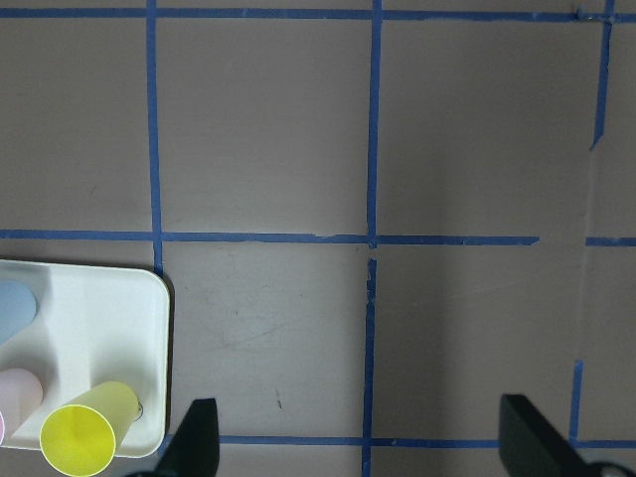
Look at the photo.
The camera depth at the spot at pixel [567, 375] is 21.2 in.
The spot at pixel [164, 42] and the spot at pixel [454, 188] are 13.4 in apart.
distance from the spot at pixel [611, 154] to the spot at pixel [328, 413] is roughly 16.8 in
The z-distance from the camera to the spot at pixel [611, 154] is 19.6 in.
